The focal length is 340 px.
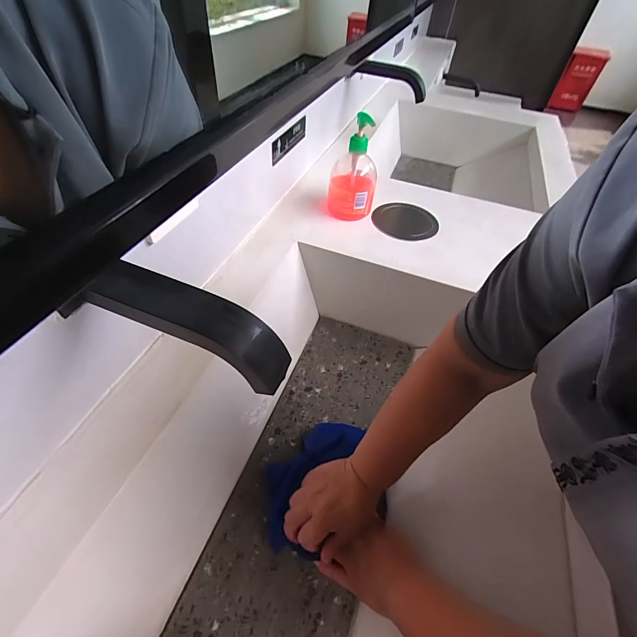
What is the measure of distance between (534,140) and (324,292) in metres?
0.855

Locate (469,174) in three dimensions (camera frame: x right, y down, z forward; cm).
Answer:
(50.6, -48.2, 113.5)

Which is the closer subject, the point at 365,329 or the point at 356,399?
the point at 356,399

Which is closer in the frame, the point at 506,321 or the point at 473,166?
the point at 506,321

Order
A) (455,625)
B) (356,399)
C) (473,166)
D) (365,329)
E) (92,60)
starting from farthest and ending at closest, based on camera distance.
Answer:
(473,166) > (365,329) > (356,399) > (455,625) > (92,60)

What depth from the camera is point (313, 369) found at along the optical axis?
61.0cm

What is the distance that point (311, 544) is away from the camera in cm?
39.4

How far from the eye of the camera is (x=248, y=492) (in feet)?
1.532

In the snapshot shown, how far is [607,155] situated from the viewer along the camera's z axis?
201mm

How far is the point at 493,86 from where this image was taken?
5.585ft

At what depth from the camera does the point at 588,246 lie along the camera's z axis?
20.2 centimetres

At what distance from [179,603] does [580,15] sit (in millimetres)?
2455

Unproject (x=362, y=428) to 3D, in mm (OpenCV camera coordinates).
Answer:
(70, 175, 536)

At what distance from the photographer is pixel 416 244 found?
1.978ft

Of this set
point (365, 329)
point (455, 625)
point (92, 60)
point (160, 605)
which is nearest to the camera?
point (92, 60)

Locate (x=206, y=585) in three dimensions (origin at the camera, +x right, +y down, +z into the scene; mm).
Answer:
(-134, 319, 404)

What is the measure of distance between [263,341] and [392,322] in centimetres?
40.9

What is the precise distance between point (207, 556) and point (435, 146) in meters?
1.345

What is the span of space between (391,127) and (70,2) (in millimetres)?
1003

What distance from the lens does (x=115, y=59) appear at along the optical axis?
0.239 meters

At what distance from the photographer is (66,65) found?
0.226m

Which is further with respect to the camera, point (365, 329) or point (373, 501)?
point (365, 329)

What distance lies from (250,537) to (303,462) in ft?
0.368
